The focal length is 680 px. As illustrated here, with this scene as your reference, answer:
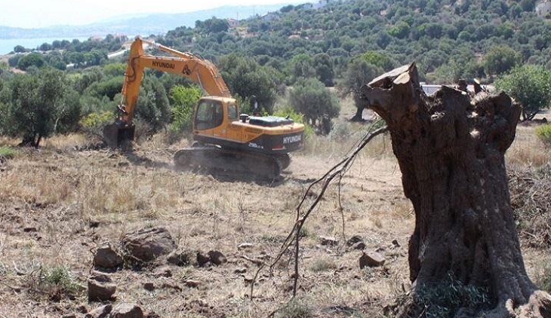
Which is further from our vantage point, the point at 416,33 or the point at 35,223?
the point at 416,33

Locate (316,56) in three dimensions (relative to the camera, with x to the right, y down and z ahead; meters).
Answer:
(3.27, -8.13, 54.08)

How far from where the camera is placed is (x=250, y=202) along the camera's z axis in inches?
507

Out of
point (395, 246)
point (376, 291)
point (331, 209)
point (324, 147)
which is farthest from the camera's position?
point (324, 147)

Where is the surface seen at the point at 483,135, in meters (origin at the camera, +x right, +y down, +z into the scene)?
(1.79, -0.20, 5.84)

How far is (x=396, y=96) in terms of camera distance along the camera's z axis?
18.3ft

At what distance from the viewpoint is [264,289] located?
7.56m

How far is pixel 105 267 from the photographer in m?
8.30

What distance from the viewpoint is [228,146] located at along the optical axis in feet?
52.4

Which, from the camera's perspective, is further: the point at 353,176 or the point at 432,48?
the point at 432,48

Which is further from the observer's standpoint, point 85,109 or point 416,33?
point 416,33

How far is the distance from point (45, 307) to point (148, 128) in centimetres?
1490

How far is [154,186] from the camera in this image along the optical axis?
13.3 metres

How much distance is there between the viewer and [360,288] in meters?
7.50

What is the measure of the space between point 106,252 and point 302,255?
101 inches

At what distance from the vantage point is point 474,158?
5.75 m

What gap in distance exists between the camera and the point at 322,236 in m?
10.1

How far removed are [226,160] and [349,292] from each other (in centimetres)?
940

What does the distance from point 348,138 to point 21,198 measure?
1271cm

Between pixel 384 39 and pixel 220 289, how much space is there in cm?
7138

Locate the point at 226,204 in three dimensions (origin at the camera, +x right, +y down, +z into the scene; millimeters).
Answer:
(-881, 826, 12280)

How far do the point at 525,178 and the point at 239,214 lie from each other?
464 centimetres

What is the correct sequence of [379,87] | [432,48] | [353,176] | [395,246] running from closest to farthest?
1. [379,87]
2. [395,246]
3. [353,176]
4. [432,48]
